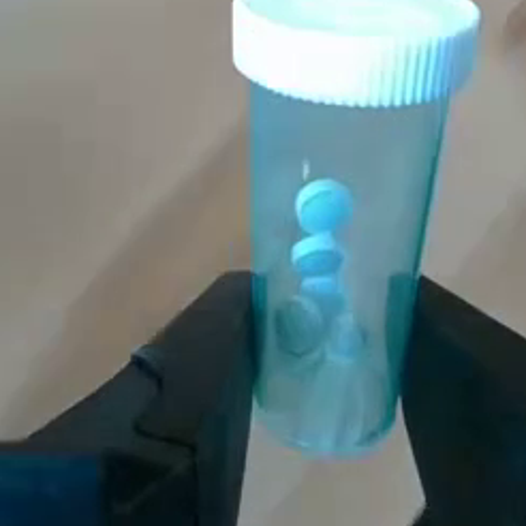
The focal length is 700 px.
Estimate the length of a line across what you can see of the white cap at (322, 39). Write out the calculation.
Physical size ≈ 2.5 cm
Opposite edges: (234, 39), (475, 39)
Size in pixels = 475 − 234 = 241 px
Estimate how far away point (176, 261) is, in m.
0.149
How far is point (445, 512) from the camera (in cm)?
8.3
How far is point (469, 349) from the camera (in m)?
0.078
